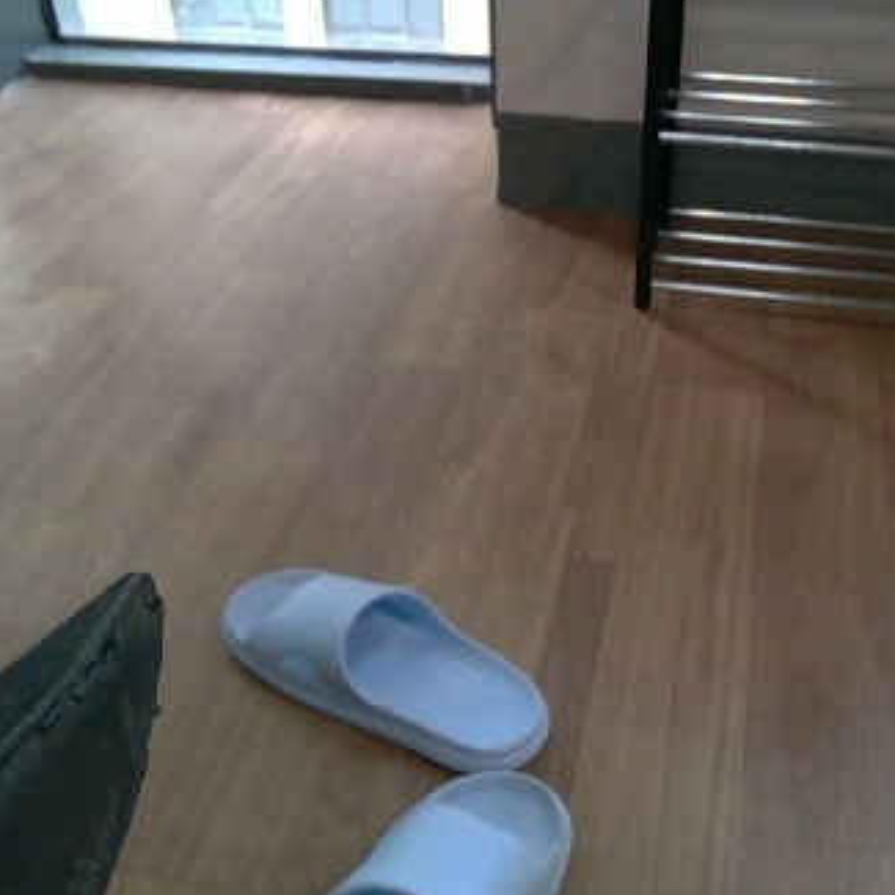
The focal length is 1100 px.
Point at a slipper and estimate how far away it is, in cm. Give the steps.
Location: (384, 667)
Edges: (361, 727), (420, 596)
Apparent span = √((420 − 361)² + (727 − 596)²) = 144 px
Actual span ≈ 9.3 cm
Distance = focal length × actual span / apparent span = 1100 × 9.3 / 144 = 71.0 cm
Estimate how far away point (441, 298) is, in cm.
114.7
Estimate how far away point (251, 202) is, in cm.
133.7
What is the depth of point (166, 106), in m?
1.60
